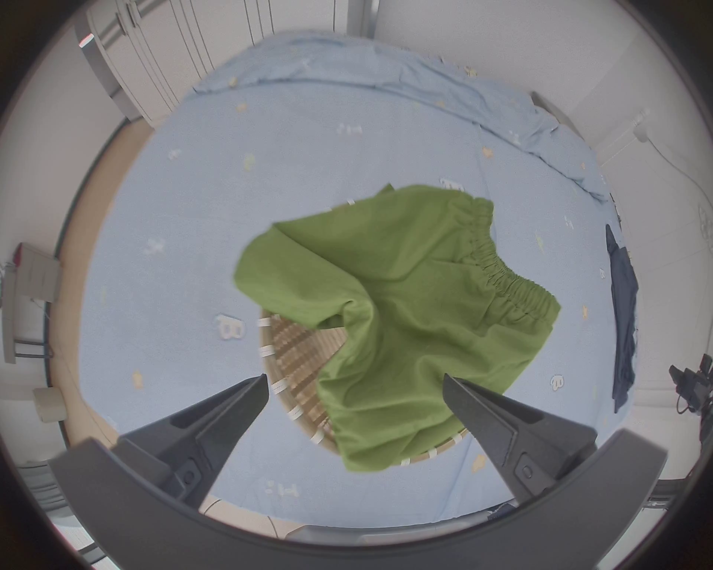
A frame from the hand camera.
Say the depth of the point at (400, 140). -> Approx. 32.2 cm.
What's the as-the-crow-flies distance from the point at (452, 172) to the point at (262, 223)? -> Approx. 35.4 cm.
Along the optical axis, what's the offset from the point at (428, 402) to the point at (452, 172)? -> Approx. 18.7 cm.
Length of the straight line joining the point at (428, 402) and the point at (191, 181)? -> Approx. 49.9 cm.
Straight-line distance, the point at (268, 439) to the point at (400, 140)? -> Approx. 55.4 cm.
